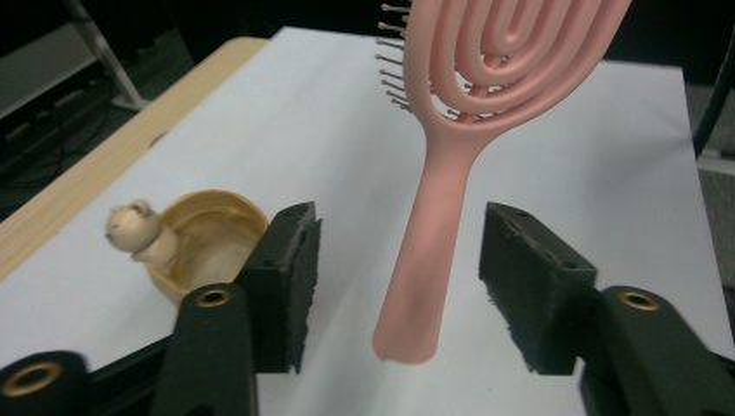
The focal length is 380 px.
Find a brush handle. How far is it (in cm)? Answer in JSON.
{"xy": [409, 321], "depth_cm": 13.5}
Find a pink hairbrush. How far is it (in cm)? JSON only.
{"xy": [501, 56], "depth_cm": 11.2}
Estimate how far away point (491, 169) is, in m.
0.337
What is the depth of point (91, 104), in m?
1.719
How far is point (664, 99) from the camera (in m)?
0.379
